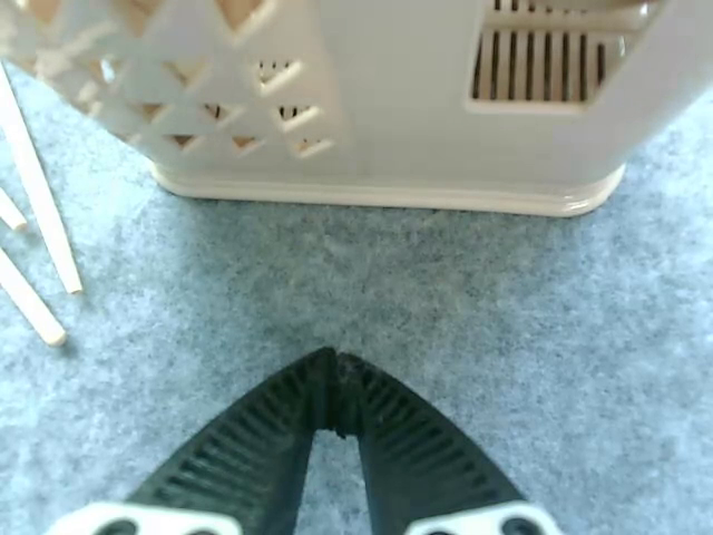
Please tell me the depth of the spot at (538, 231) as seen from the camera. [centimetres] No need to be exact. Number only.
15
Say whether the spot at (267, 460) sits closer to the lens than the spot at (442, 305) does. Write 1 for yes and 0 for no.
1
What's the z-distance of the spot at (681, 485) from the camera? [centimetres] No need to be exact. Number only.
13
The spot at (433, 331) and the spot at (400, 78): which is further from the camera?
spot at (433, 331)
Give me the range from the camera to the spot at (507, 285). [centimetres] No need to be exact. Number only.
14
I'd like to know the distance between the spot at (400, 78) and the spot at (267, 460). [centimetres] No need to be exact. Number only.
7
